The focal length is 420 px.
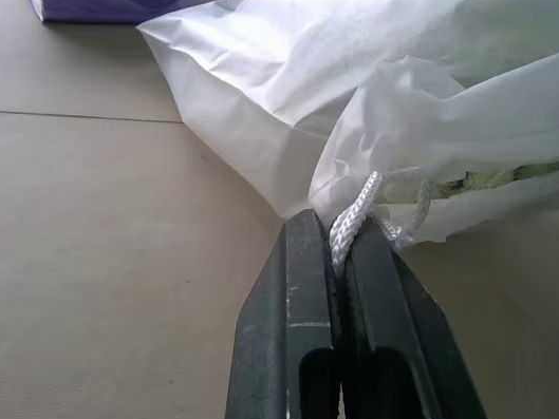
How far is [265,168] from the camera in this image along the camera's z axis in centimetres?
14.8

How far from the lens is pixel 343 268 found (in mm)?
75

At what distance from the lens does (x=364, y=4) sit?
155mm

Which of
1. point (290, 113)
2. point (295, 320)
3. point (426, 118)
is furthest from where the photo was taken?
point (290, 113)

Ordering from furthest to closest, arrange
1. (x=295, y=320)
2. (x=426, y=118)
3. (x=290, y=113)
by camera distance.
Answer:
(x=290, y=113) > (x=426, y=118) > (x=295, y=320)

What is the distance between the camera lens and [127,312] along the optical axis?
14.0 cm

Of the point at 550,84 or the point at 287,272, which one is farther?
the point at 550,84

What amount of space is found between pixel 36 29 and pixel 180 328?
0.857 feet

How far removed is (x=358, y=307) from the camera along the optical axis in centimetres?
6.5

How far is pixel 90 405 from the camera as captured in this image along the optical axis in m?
0.12

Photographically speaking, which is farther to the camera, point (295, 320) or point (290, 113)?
point (290, 113)

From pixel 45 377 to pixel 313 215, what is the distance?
93mm

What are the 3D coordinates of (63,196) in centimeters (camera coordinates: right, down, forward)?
(-8.8, -0.5, 17.1)

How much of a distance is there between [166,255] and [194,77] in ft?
0.26

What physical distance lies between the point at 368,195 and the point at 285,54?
0.309 feet

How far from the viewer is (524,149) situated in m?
0.10

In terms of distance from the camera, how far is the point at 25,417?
11.1 centimetres

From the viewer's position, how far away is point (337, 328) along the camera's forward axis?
0.06 metres

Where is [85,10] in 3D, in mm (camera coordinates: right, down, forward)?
(-135, -140, 289)

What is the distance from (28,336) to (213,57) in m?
0.13

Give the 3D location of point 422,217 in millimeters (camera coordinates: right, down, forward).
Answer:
(35, 2, 101)

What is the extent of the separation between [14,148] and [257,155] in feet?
0.38

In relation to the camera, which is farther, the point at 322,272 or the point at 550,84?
the point at 550,84
